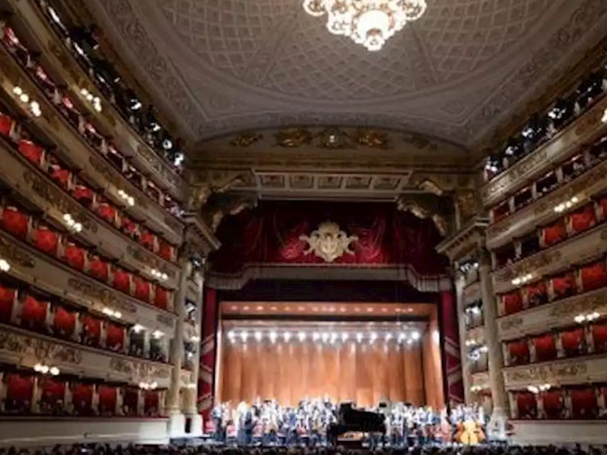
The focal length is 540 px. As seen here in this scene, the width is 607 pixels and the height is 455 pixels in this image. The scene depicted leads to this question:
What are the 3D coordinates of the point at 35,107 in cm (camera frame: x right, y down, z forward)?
(-619, -275, 1241)

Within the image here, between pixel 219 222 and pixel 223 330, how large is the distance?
559 cm

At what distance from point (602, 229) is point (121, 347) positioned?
567 inches

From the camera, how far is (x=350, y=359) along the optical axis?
87.3 ft

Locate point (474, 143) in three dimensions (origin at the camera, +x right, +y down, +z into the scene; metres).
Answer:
(6.85, -3.36, 22.22)

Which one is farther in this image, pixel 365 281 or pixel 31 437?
pixel 365 281

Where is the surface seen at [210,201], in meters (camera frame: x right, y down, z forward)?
(-4.12, -1.12, 23.78)

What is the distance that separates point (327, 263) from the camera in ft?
80.4

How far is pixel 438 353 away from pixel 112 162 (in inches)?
640

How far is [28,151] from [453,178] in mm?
15880

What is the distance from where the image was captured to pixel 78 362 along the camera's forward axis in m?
13.9

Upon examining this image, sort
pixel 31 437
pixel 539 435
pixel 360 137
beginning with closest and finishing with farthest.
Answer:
pixel 31 437 → pixel 539 435 → pixel 360 137

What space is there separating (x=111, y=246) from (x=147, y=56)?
6.18 metres

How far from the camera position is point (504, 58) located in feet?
58.7

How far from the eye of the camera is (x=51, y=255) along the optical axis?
13038mm

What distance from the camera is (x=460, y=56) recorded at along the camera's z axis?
17946mm

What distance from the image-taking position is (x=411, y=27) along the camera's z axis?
55.3 feet

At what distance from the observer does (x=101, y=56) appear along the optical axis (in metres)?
16.1

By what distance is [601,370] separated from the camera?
49.3 ft

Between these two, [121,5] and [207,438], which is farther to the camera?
[207,438]

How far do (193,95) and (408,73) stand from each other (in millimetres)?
7546

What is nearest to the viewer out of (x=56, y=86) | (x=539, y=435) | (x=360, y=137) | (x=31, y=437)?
(x=31, y=437)
